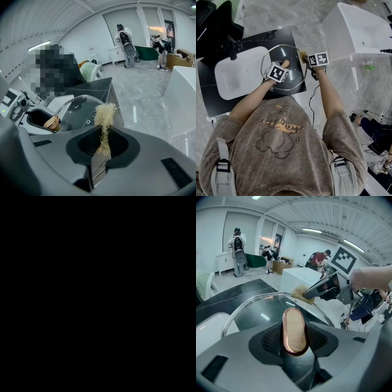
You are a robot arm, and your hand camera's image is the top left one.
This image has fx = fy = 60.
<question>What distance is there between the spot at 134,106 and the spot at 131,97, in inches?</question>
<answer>7.6 in</answer>
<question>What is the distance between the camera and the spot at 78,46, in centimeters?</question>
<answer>244.6 cm</answer>
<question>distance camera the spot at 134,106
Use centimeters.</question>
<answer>84.8 cm</answer>
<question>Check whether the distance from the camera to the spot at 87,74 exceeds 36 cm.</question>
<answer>Yep</answer>
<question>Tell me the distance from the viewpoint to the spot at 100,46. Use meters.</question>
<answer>2.227 m</answer>
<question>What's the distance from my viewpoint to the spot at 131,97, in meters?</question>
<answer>0.974 m</answer>
